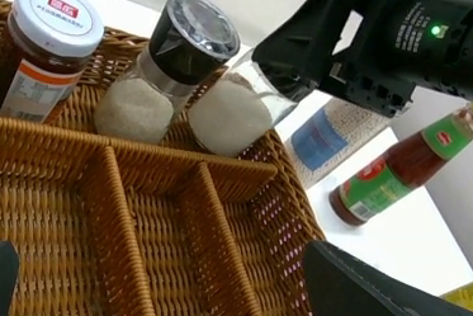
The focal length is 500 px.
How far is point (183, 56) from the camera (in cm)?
34.1
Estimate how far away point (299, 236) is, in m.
0.423
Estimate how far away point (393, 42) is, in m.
0.308
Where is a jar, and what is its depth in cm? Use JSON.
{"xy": [53, 28], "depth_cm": 31.7}
